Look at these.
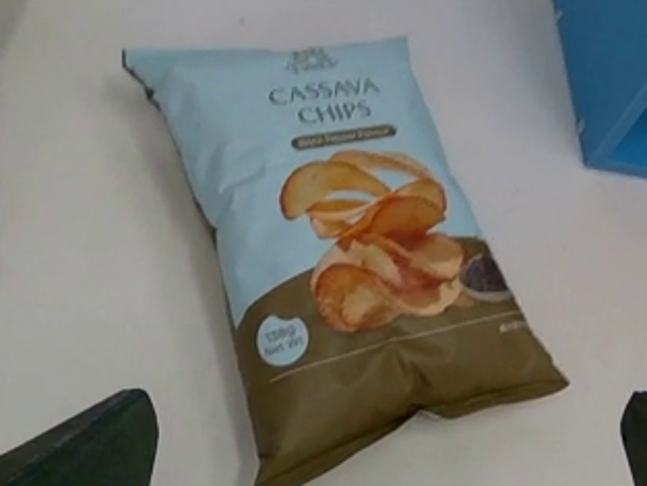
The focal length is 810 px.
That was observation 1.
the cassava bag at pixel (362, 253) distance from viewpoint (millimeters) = 424
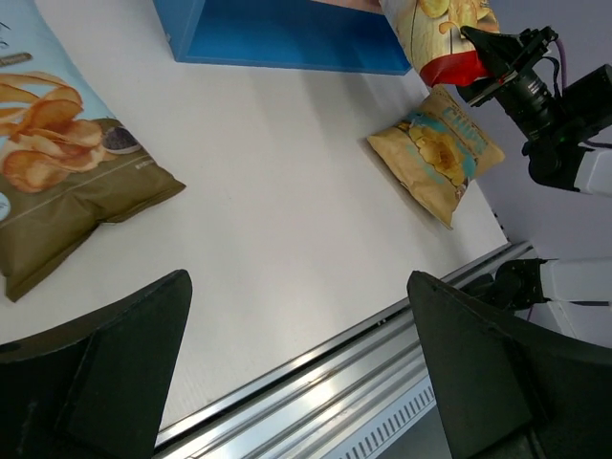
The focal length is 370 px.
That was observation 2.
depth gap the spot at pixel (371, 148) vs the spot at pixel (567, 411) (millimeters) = 601
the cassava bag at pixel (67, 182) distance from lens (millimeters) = 326
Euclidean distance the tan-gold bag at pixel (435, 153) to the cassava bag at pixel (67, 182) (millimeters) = 559
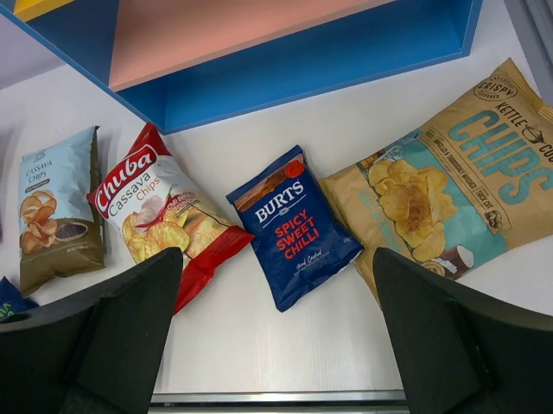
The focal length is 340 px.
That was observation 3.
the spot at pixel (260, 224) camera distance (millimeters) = 474
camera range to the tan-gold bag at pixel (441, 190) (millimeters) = 361
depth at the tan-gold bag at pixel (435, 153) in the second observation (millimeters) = 659
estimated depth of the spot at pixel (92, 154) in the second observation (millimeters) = 341
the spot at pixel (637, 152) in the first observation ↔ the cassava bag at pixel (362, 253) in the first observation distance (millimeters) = 299
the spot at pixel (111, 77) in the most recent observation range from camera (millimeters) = 494
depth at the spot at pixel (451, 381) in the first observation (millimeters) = 414
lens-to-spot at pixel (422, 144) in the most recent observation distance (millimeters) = 393
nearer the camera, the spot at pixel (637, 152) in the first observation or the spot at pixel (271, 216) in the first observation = spot at pixel (271, 216) in the first observation
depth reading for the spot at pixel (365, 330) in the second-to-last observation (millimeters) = 517
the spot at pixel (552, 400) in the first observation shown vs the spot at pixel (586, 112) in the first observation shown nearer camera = spot at pixel (552, 400) in the first observation shown
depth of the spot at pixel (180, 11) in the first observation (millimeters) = 602
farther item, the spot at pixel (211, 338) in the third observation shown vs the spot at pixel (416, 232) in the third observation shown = spot at pixel (211, 338) in the third observation shown
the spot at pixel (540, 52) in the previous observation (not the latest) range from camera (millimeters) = 505
